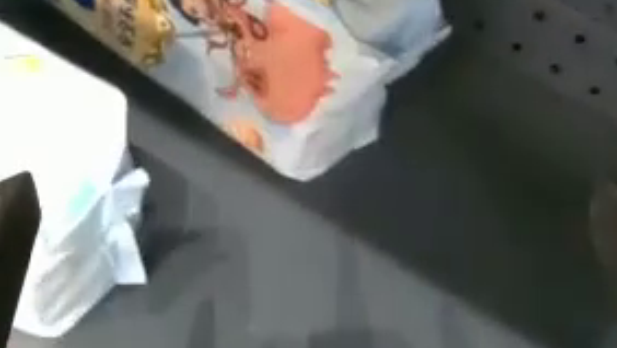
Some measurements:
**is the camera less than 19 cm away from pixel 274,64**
Nope.

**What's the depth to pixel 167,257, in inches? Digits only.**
12.9

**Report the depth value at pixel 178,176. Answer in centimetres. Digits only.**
34.8

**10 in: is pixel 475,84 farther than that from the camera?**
Yep.

